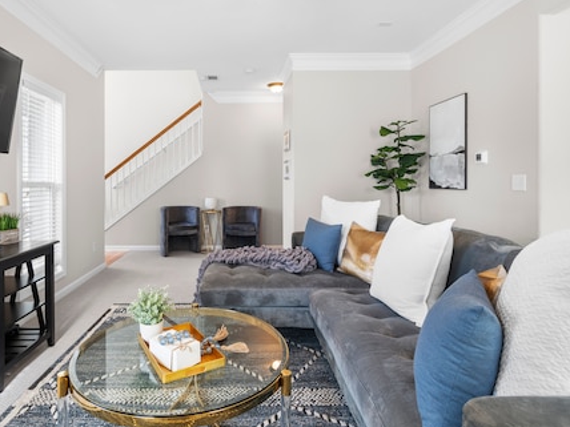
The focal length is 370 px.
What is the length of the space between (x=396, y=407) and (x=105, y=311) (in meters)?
2.87

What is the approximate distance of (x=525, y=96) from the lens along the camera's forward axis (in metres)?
3.02

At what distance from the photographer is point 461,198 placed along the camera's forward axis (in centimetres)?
382

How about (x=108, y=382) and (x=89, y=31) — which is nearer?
(x=108, y=382)

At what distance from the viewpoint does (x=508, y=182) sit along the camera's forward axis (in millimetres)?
3231

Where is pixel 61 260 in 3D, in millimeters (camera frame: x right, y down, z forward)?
(-2312, 480, 3622)

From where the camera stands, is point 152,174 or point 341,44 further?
point 152,174

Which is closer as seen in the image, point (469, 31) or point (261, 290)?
point (261, 290)

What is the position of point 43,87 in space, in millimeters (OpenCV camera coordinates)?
(-2235, -1168, 3142)

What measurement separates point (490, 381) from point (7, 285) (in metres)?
2.72

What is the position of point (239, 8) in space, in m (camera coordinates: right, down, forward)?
(-0.40, -1.76, 3.08)

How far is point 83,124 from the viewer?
4069 mm

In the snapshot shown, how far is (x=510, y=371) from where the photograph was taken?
1112 mm

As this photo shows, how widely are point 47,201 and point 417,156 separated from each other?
389cm

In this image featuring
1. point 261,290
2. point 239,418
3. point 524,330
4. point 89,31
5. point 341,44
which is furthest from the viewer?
point 341,44

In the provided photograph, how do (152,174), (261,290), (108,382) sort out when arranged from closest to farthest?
(108,382) < (261,290) < (152,174)

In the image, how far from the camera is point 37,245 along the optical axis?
2459mm

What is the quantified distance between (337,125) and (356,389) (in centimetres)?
351

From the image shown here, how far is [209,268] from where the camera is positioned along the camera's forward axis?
3090mm

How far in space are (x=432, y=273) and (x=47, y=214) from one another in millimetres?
3390

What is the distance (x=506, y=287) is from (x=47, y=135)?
3809 millimetres

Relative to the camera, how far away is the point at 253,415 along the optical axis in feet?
6.29

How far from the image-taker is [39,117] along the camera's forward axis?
3215 millimetres
